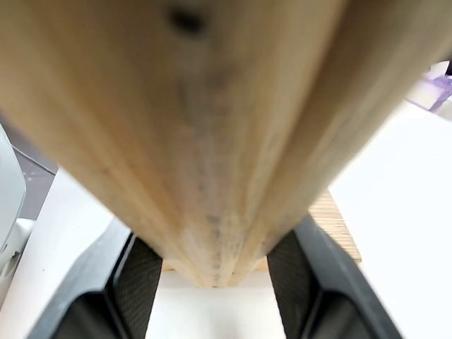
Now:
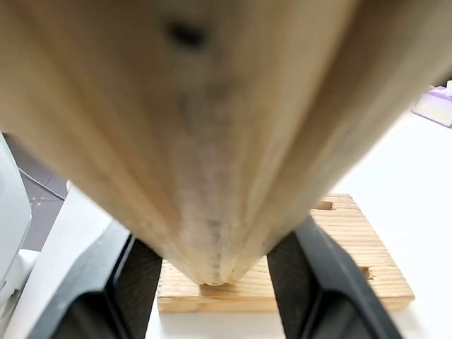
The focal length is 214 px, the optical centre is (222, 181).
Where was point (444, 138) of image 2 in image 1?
[423, 121]
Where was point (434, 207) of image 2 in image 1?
[399, 186]
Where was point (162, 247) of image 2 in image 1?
on the gripper
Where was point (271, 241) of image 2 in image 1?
on the gripper
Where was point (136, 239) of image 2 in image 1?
on the gripper
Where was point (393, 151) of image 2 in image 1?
hidden
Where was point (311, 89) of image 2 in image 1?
moved
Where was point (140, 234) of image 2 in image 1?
on the gripper
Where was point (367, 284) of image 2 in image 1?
on the gripper
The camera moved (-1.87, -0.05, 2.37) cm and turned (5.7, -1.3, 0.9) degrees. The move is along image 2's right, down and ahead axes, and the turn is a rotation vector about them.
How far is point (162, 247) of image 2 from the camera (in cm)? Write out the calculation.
In image 1: it moves with the camera, so can't triangulate
Depth ≈ 7.2 cm
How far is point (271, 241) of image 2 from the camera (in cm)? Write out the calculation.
In image 1: it moves with the camera, so can't triangulate
Depth ≈ 7.2 cm
